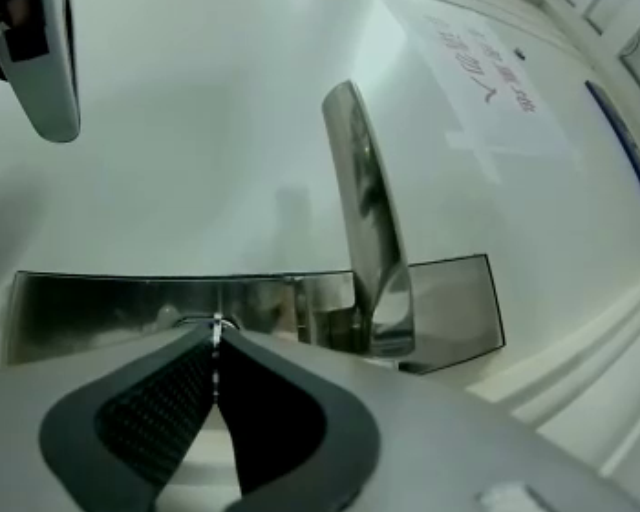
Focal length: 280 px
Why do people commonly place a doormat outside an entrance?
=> It allows people to wipe dirt and moisture from their shoes before going inside.
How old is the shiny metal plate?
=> Its age cannot be determined from the photo.
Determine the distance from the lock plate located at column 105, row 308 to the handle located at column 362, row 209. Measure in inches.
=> ~5.8 inches.
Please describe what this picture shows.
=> A dark-tipped gripper is positioned before a shiny metal plate and lever on a pale surface, with a paper sign bearing red characters nearby.
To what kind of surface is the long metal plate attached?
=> A smooth, pale surface
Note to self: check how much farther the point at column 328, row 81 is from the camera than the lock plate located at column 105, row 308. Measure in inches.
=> ~4.0 inches.
